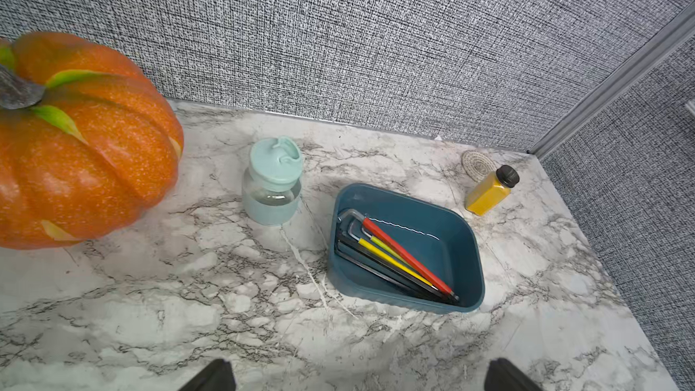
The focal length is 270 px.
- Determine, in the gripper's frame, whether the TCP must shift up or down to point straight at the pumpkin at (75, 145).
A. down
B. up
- B
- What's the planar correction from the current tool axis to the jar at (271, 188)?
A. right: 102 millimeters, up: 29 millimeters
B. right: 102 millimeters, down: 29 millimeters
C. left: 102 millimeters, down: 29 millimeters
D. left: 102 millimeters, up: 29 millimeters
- C
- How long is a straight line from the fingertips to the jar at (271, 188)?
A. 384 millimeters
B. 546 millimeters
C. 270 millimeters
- C
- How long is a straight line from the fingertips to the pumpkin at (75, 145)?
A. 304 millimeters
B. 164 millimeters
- A
